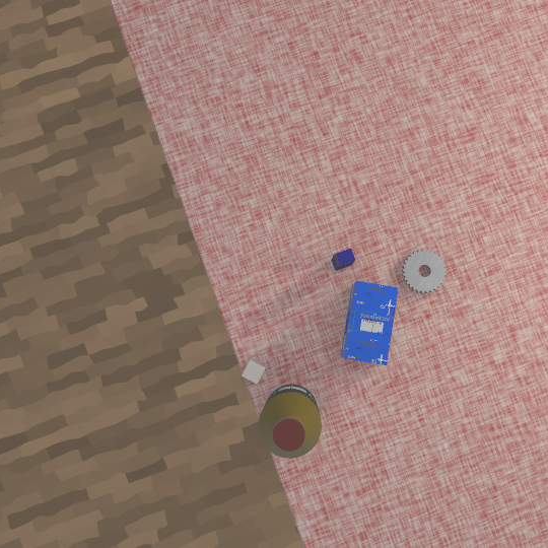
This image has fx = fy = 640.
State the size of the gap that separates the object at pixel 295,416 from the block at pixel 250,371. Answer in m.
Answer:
0.020 m
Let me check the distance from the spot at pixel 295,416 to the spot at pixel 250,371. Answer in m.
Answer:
0.159 m
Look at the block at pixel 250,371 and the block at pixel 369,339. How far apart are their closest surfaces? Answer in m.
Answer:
0.092 m
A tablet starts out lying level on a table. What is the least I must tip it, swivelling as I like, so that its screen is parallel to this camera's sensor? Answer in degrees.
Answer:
6°
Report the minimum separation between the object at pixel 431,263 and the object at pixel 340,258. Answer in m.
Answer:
0.063 m
